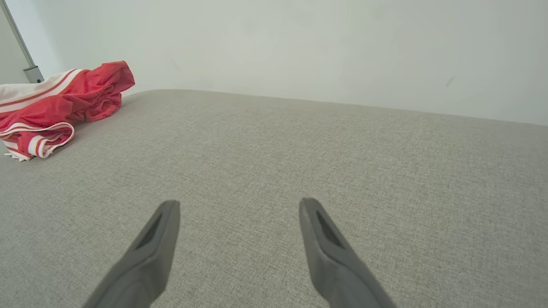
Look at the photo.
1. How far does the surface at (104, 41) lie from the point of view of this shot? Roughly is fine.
Approx. 83 cm.
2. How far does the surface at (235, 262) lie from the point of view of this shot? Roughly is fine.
Approx. 19 cm.
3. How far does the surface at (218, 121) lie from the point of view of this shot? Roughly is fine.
Approx. 38 cm.
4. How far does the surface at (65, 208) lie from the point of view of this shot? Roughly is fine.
Approx. 27 cm.
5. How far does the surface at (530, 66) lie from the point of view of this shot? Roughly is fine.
Approx. 44 cm.
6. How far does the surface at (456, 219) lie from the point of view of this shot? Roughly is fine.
Approx. 20 cm.
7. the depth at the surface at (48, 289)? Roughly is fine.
Approx. 19 cm.
